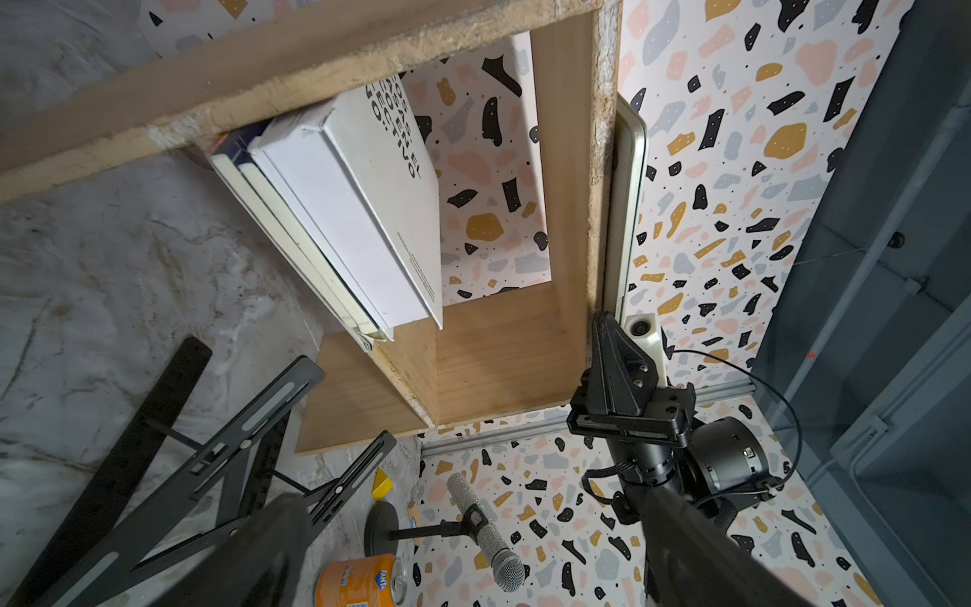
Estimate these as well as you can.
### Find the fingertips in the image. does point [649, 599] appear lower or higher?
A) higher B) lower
B) lower

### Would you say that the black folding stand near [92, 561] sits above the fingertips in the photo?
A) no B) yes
A) no

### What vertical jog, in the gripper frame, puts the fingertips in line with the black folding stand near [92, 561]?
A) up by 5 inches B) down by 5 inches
B) down by 5 inches

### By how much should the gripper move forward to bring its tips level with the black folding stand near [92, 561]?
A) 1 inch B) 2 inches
B) 2 inches

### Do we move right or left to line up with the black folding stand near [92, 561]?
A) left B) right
A) left

